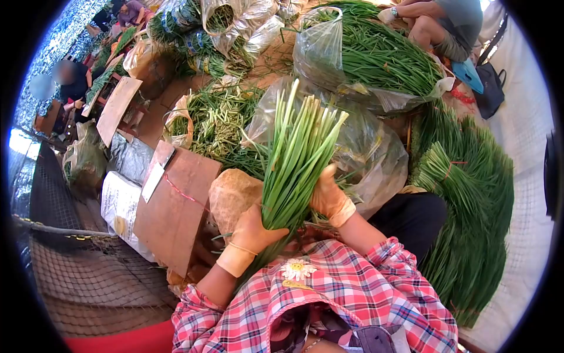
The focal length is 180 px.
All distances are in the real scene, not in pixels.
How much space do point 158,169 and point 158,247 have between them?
322 mm

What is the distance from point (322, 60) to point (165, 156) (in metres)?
0.678

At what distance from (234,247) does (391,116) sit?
2.990 ft

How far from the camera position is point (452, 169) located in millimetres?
498

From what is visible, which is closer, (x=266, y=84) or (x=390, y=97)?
(x=390, y=97)

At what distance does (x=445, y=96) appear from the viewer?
2.722ft

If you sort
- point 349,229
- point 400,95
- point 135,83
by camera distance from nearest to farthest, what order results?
1. point 349,229
2. point 400,95
3. point 135,83

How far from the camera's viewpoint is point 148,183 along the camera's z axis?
60.3 centimetres

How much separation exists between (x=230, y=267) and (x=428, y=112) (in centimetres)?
98.5

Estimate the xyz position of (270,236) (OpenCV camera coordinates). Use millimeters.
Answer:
(-25, 111, 315)

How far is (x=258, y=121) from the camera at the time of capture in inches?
23.99

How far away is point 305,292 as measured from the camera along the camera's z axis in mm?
164

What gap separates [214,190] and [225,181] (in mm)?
38

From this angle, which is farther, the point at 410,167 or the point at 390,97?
the point at 410,167

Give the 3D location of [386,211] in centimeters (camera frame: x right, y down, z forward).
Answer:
(31.5, 10.8, 48.3)

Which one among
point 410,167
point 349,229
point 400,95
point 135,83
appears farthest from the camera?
point 135,83

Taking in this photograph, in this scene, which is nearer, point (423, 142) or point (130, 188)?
point (423, 142)

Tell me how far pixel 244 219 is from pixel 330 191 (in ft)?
0.547

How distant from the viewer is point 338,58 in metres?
0.414

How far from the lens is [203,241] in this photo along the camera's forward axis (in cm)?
69.5

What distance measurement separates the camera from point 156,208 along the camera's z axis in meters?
0.576

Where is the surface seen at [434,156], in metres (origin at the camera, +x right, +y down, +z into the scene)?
(0.607, -0.078, 0.535)

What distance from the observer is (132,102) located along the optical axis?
1.086 metres
